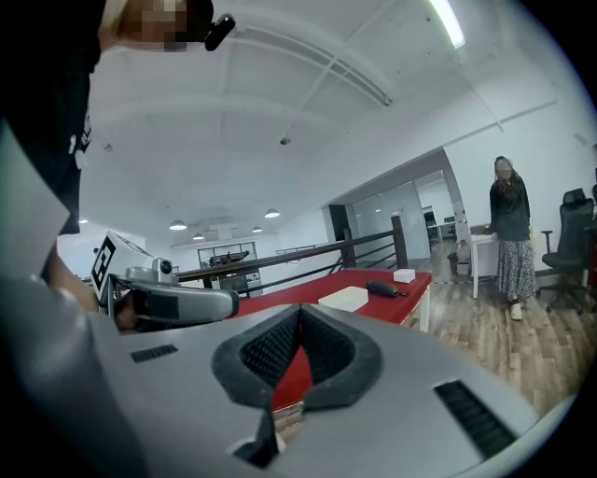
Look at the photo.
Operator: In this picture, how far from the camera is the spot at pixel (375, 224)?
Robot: 196.6 in.
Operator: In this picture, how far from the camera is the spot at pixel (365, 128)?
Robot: 102.9 in.
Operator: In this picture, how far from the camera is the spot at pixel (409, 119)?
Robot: 70.2 in.
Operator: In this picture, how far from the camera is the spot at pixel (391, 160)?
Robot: 92.0 in.
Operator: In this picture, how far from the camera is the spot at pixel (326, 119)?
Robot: 106.5 in.
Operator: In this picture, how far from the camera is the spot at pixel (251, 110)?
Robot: 84.2 in.
